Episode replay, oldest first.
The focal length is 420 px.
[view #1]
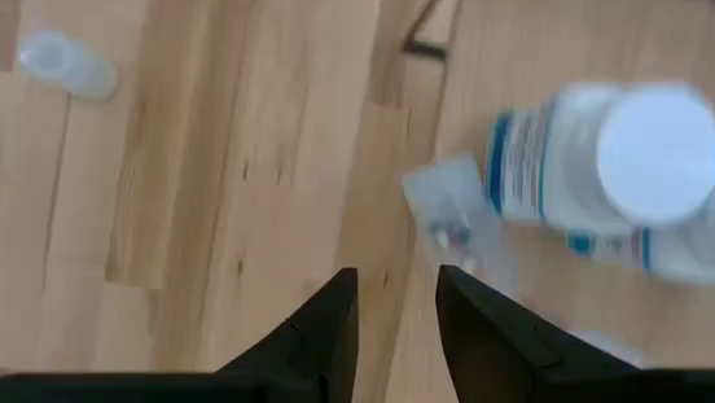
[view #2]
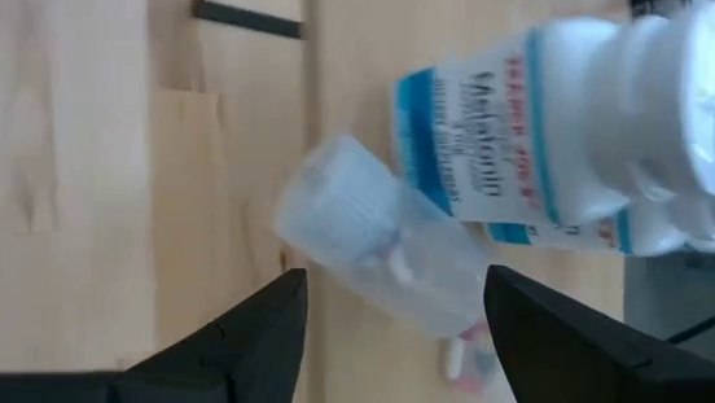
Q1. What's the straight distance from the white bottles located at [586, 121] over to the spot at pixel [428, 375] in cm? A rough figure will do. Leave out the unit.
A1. 11

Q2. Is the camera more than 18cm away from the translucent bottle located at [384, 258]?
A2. No.

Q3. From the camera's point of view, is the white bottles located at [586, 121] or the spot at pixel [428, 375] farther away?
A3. spot at pixel [428, 375]

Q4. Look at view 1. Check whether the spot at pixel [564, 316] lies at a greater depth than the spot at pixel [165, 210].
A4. No.

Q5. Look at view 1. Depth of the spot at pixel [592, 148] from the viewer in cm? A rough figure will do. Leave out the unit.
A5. 12

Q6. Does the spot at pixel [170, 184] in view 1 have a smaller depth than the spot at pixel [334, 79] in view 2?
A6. No.

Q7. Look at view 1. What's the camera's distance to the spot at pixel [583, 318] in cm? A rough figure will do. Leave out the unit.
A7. 20

